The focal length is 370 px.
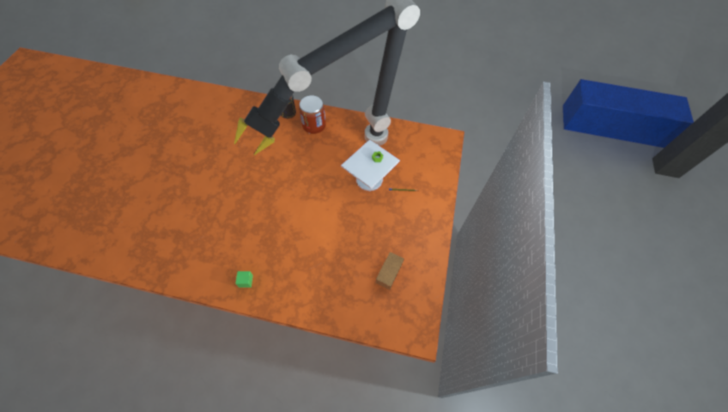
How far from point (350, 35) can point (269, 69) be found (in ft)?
6.49

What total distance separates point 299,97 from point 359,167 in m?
1.62

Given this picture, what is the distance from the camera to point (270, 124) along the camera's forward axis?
1027 mm

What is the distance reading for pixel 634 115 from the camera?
2276 millimetres

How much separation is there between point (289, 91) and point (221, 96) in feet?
1.92

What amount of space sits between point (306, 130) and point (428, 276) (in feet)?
2.19

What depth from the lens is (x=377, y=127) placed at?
48.98 inches

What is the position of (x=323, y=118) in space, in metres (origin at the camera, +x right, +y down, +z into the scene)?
(-0.143, -0.308, 1.307)

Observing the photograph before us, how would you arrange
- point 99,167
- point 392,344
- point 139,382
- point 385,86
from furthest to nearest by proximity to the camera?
point 139,382 → point 99,167 → point 385,86 → point 392,344

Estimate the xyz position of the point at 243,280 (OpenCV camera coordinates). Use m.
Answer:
(-0.337, 0.207, 1.041)

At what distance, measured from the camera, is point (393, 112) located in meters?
2.54

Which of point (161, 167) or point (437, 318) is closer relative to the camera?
point (437, 318)

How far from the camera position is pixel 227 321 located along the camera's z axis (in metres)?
1.83

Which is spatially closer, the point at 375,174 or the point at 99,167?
the point at 375,174

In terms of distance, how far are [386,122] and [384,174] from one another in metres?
0.21

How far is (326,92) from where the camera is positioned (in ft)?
8.59

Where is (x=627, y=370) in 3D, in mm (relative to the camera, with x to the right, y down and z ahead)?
(1246, 778, 1766)

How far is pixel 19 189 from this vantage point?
1209 millimetres

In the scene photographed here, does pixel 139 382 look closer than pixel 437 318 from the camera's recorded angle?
No

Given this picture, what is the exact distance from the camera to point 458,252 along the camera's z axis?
192.3cm

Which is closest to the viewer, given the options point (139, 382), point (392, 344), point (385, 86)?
point (392, 344)

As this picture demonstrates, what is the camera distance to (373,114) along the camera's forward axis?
1.23 m

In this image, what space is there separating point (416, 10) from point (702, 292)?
2164 mm
